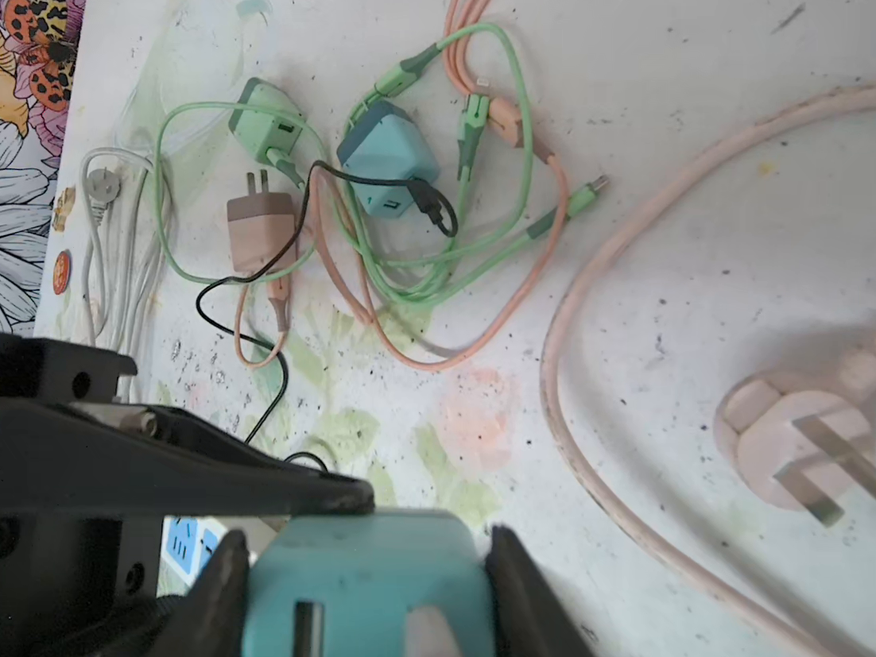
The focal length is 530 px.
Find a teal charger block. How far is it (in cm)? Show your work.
Pixel: (344, 574)
Opposite edges: (247, 606), (492, 606)
Apparent size = 492 - 247 = 245 px
Real size: about 3.5 cm
Distance from the camera = focal length * real size / apparent size = 530 * 3.5 / 245 = 7.6 cm
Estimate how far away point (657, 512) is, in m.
0.199
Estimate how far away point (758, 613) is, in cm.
16.7
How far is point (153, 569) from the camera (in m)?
0.158
